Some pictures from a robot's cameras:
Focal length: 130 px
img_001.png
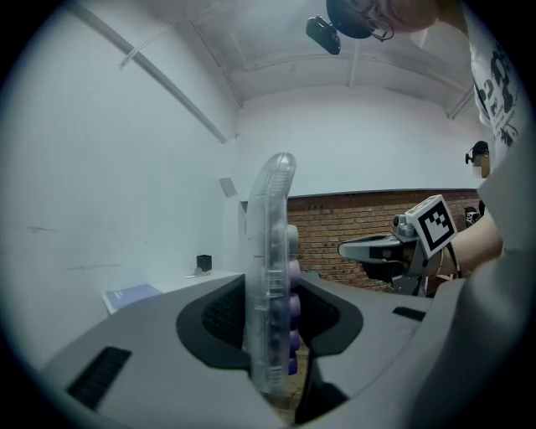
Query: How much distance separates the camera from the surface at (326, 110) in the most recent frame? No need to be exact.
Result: 5 feet
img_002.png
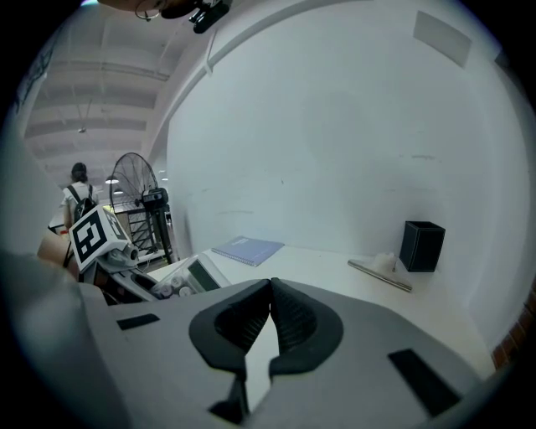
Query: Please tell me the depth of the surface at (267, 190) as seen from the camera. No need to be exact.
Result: 2 feet
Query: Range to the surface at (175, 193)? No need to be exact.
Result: 4 feet
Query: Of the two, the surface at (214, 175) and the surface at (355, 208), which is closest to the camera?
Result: The surface at (355, 208)
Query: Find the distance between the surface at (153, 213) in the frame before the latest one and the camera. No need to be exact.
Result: 2 feet
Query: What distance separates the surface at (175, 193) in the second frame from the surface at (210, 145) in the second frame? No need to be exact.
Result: 3 feet
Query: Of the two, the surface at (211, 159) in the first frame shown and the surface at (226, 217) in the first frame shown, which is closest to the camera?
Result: The surface at (211, 159) in the first frame shown
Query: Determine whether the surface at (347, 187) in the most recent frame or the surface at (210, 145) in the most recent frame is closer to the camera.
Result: The surface at (347, 187) in the most recent frame
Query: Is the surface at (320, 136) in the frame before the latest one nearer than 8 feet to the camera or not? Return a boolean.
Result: True
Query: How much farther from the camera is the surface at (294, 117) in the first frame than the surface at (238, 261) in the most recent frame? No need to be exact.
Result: 4 feet
